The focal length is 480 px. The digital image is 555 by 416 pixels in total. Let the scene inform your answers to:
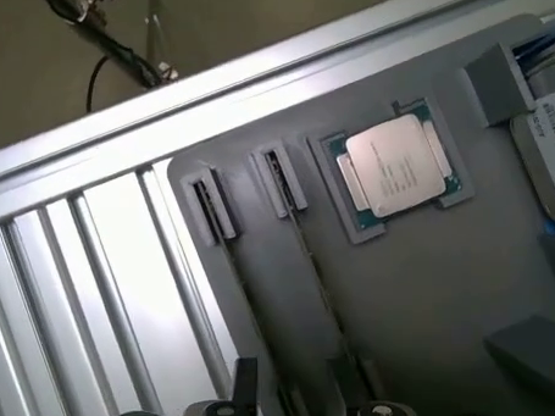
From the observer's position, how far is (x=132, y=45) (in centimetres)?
110.7

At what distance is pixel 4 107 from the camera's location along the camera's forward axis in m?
1.088

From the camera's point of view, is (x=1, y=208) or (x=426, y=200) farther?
(x=1, y=208)

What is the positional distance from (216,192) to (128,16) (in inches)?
41.39

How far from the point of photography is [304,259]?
241 millimetres

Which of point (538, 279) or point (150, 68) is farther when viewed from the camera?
point (150, 68)

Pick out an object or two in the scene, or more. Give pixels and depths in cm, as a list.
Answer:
- processor (399, 167): 23.0 cm
- grey tray (439, 299): 24.2 cm

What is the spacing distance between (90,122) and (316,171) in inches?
4.80

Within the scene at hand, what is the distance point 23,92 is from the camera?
3.577 feet

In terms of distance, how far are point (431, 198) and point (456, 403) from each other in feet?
0.334

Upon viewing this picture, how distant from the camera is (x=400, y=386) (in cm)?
24.1

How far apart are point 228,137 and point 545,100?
0.471 feet

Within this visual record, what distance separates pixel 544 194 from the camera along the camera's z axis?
0.757 feet

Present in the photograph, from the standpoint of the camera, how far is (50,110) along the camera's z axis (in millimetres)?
1087

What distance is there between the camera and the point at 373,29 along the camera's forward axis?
9.87 inches

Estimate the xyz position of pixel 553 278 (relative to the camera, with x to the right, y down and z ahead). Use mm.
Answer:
(136, 35, 242)

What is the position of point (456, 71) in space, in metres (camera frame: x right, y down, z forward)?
(0.090, -0.069, 0.243)

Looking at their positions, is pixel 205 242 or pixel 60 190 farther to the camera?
pixel 60 190
